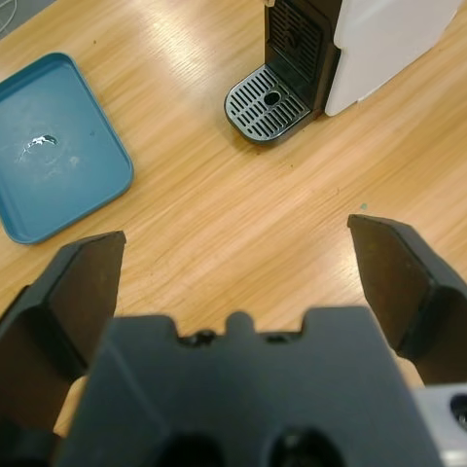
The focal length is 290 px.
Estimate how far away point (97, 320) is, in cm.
9.4
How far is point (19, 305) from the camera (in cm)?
7.2
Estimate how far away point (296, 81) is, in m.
0.31
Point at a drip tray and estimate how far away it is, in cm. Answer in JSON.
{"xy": [263, 107], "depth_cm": 32.8}
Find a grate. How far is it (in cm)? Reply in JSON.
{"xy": [295, 36], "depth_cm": 26.2}
